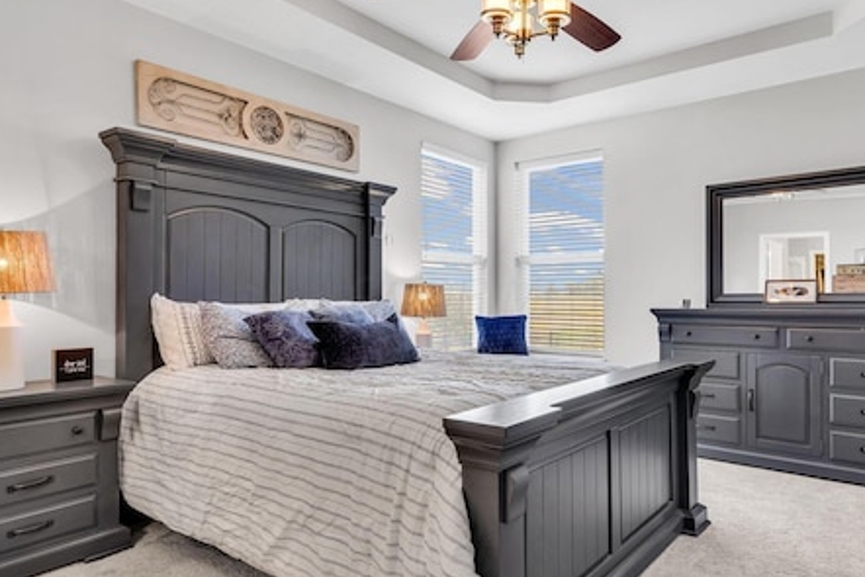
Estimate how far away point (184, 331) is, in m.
2.982
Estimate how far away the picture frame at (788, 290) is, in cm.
414.5
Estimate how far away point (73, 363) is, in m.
2.645
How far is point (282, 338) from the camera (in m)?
2.963
